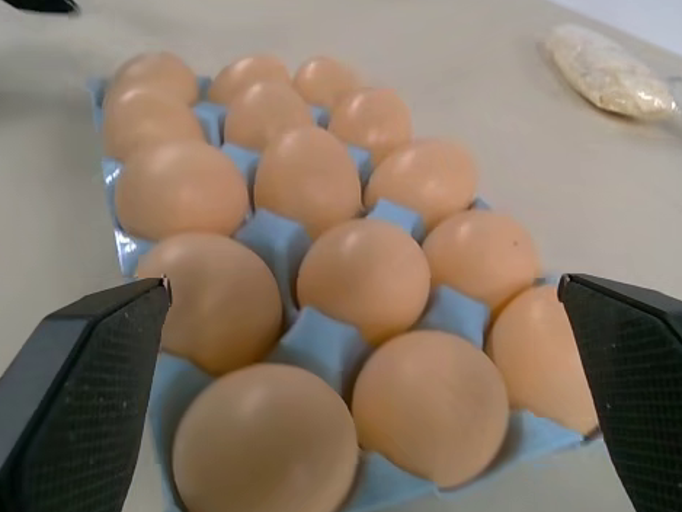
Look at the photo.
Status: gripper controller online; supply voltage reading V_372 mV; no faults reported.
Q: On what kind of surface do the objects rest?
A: A plain, light beige surface.
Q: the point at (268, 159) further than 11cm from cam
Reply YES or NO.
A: YES
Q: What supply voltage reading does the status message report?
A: The status message reports a supply voltage reading of V_372 mV.
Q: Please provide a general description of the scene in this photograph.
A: A light-blue tray filled with rows of brown eggs rests on a pale, plain surface. The dark jaws of a gripper are visible at the left and right edges, and a pale, shiny item lies in the upper right.
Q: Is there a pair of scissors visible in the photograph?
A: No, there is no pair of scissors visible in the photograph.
